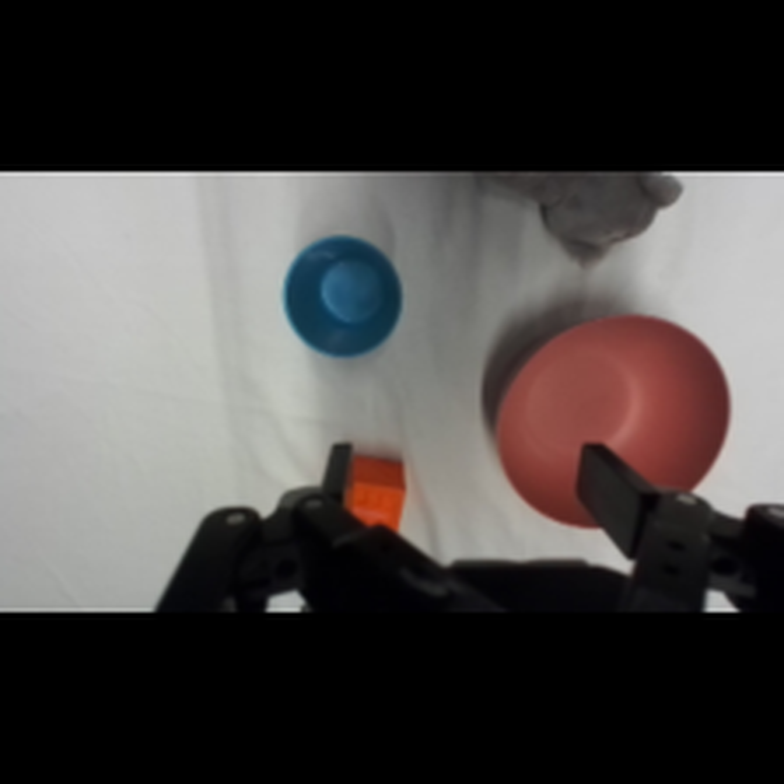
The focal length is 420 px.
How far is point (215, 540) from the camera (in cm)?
9.4
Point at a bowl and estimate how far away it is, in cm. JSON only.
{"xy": [645, 390], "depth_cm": 36.5}
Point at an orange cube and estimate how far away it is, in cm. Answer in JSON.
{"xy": [376, 488], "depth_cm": 35.2}
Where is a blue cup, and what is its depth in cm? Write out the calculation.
Position in the image: (344, 299)
Endpoints: (343, 239), (343, 355)
Apparent size = 355 − 239 = 116 px
Physical size ≈ 8.8 cm
Distance from the camera = focal length × physical size ÷ apparent size = 420 × 8.8 ÷ 116 = 31.9 cm
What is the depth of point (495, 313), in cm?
35.7
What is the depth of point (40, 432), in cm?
39.3
